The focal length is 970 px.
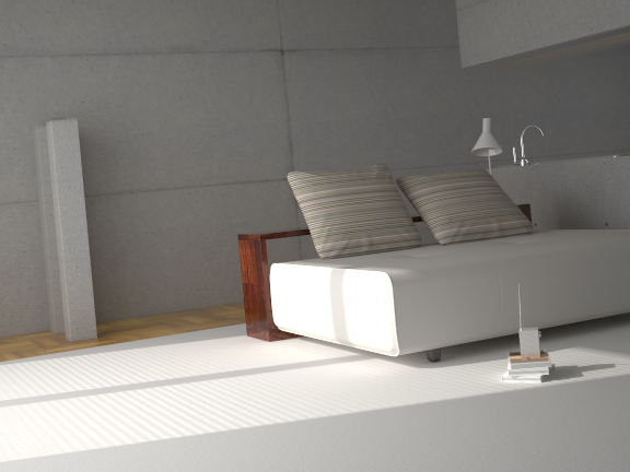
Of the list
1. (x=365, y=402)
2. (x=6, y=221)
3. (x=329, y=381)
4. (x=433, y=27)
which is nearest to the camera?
(x=365, y=402)

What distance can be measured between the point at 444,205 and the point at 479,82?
375 centimetres

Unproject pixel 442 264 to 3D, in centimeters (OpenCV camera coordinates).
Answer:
(69, 15, 523)

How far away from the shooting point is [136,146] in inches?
334

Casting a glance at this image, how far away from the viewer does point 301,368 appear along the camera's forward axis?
213 inches

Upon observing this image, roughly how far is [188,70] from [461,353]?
4.38 meters

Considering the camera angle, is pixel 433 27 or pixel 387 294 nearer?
pixel 387 294

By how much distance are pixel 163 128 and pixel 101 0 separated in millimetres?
1232

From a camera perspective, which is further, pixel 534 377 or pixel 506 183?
pixel 506 183

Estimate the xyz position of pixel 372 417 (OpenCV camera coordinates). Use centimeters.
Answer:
(24, 77, 415)

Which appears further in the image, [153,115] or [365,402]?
[153,115]

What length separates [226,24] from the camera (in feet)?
29.0

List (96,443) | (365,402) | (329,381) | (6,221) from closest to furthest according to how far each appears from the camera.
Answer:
1. (96,443)
2. (365,402)
3. (329,381)
4. (6,221)

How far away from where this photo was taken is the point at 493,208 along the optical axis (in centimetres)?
679

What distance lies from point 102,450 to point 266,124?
537cm

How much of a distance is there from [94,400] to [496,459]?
2.44 m

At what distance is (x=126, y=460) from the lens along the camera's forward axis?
3.85 metres

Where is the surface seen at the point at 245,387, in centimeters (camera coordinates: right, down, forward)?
(-36, 78, 505)

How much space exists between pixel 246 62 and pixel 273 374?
4333mm

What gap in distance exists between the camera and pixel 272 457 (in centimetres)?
370

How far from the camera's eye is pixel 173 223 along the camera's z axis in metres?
8.64

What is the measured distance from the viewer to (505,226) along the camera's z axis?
6.76 metres

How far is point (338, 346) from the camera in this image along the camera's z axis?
601 centimetres
